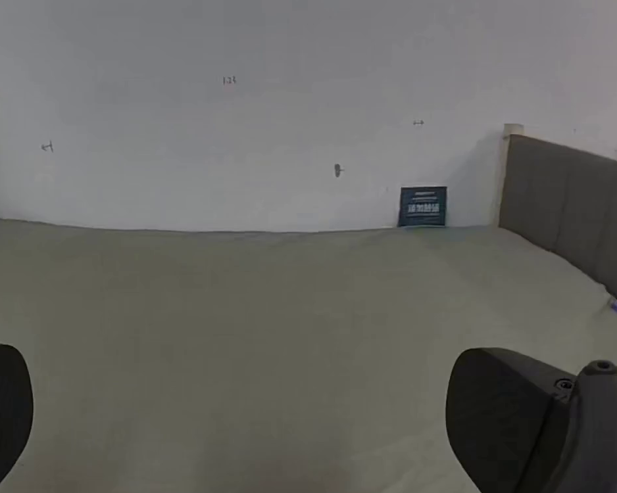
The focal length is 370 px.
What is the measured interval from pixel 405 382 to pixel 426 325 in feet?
0.547

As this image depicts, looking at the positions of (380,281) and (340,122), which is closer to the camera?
(380,281)

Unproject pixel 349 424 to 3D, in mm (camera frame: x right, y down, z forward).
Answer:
(62, 246, 487)

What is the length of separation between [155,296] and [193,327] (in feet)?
0.469

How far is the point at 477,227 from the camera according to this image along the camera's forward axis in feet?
3.883

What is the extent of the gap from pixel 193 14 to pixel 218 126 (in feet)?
1.158

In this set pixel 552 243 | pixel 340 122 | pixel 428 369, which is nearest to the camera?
pixel 428 369

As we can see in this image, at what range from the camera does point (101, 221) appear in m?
1.122

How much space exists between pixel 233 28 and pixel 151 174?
52.1cm

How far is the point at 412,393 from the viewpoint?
1.775 feet

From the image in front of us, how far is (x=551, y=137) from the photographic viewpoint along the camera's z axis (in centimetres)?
122.2

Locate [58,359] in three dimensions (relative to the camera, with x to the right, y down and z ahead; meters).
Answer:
(-0.399, 0.211, 0.516)

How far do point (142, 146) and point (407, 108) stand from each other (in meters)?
0.847

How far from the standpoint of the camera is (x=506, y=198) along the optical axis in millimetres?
1140

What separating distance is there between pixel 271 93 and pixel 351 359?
2.580 ft

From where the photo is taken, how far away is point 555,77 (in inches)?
44.56

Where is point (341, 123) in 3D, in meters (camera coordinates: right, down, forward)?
(0.108, -0.369, 1.100)

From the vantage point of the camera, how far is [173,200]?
112.4cm

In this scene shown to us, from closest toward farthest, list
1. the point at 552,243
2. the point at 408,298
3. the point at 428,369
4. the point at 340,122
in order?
the point at 428,369 → the point at 408,298 → the point at 552,243 → the point at 340,122

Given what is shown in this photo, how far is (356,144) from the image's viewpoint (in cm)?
113.2

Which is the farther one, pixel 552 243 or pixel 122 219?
pixel 122 219

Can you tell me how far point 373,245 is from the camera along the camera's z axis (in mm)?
1055

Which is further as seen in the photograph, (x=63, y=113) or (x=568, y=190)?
(x=63, y=113)
